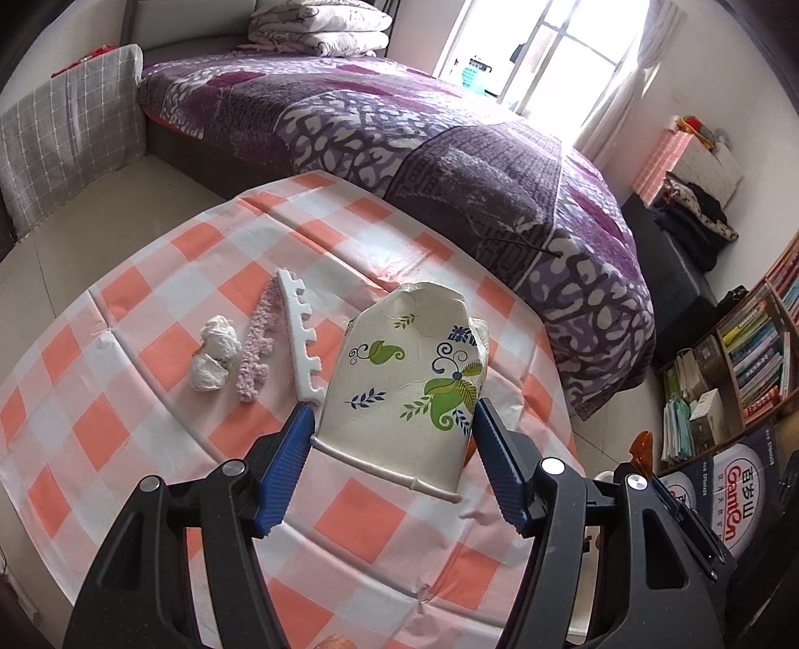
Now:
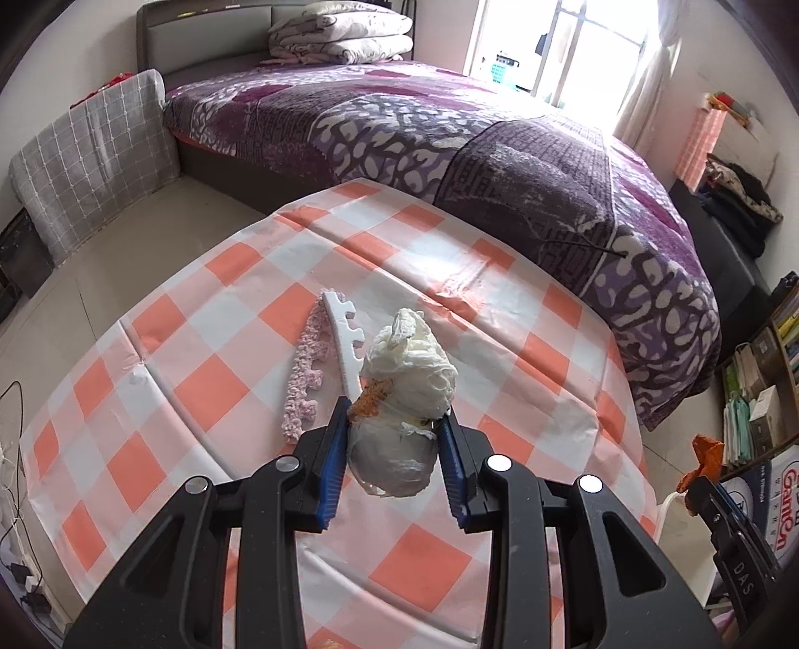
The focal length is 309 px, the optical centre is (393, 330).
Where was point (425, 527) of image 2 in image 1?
[363, 482]
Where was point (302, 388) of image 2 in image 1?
[255, 353]
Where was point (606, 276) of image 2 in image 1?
[541, 273]
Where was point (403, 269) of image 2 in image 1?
[350, 255]
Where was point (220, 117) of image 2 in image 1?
[193, 99]
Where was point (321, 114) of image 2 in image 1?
[289, 106]
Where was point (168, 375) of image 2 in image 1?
[133, 341]
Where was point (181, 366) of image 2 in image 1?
[146, 332]
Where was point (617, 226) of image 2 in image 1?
[555, 229]
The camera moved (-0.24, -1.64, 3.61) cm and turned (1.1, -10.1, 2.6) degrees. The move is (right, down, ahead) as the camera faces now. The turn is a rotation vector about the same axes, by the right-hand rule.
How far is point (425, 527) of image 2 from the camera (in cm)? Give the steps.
In image 1: (363, 482)
Lens distortion: too large to triangulate
Depth ≈ 19.4 cm
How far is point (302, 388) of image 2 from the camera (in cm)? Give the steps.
In image 1: (255, 353)
Lens distortion: too large to triangulate
Depth ≈ 23.3 cm
